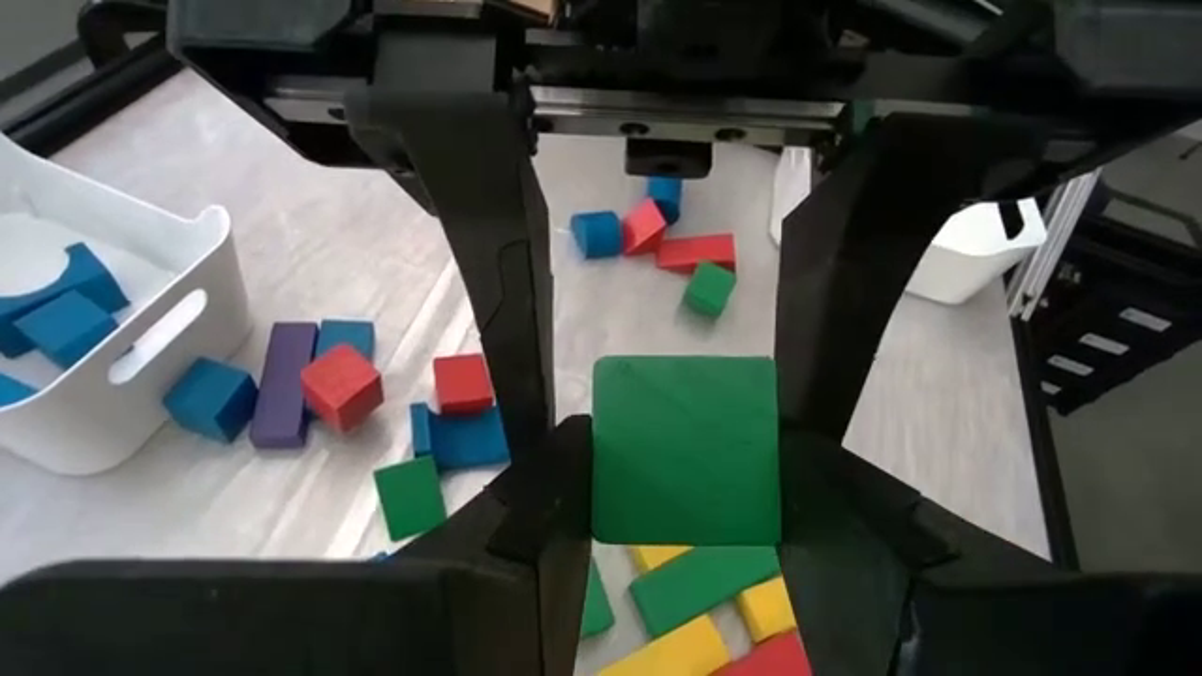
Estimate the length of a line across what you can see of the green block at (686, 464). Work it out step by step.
Physical size ≈ 2.9 cm
Endpoints: (686, 357), (686, 543)
Size in pixels = 543 − 357 = 186 px
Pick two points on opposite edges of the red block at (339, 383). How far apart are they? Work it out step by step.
Physical size ≈ 4.0 cm
Endpoints: (318, 357), (365, 415)
Size in pixels = √((365 − 318)² + (415 − 357)²) = 75 px
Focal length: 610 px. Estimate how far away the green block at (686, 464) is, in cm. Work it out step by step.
Depth = focal length × physical size ÷ size in pixels = 610 × 2.9 ÷ 186 = 9.5 cm
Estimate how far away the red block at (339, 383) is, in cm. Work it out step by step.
Depth = focal length × physical size ÷ size in pixels = 610 × 4.0 ÷ 75 = 32.5 cm
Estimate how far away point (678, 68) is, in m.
0.11
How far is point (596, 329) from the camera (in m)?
0.42
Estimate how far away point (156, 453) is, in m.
0.32
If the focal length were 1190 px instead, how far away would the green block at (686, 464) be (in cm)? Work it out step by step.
Depth = focal length × physical size ÷ size in pixels = 1190 × 2.9 ÷ 186 = 18.6 cm
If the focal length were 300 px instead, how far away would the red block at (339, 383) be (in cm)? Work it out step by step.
Depth = focal length × physical size ÷ size in pixels = 300 × 4.0 ÷ 75 = 16.0 cm
